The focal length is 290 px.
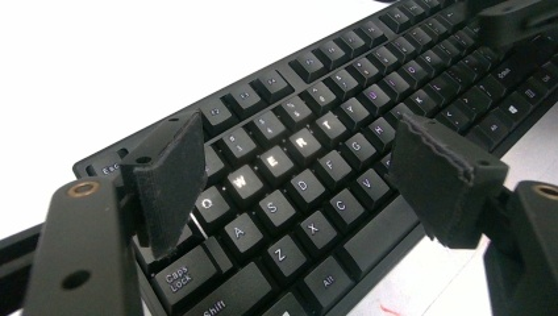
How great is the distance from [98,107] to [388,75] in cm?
18.0

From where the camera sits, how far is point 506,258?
6.5 centimetres

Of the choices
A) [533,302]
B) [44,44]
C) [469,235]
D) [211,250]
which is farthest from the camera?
[44,44]

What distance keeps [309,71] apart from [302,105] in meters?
0.027

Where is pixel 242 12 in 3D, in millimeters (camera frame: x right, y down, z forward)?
(-28, -116, 226)

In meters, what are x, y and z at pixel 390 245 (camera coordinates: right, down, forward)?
(0.054, 0.042, 0.136)

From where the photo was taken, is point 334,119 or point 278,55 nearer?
point 334,119

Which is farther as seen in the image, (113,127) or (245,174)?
(113,127)

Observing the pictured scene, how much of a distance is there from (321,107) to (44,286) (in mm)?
141

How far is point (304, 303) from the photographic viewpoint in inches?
4.75

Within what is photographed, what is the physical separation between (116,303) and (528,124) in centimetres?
24.0

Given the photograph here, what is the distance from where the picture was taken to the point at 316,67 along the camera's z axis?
0.175 m

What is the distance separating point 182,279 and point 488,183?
11.2 cm

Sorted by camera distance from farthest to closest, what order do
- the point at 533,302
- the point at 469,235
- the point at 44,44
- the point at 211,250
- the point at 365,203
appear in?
the point at 44,44 > the point at 365,203 > the point at 211,250 > the point at 469,235 > the point at 533,302

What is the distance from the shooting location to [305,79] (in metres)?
0.174

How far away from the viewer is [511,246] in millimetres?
64

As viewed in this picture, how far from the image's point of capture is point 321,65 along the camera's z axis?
0.579 feet

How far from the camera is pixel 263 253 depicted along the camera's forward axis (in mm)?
126

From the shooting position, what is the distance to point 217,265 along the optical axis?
12.2 centimetres

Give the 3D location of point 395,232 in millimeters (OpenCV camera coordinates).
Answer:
(58, 37, 139)

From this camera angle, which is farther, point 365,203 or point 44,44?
point 44,44

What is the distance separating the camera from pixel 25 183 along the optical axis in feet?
0.471

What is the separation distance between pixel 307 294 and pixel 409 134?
0.258ft
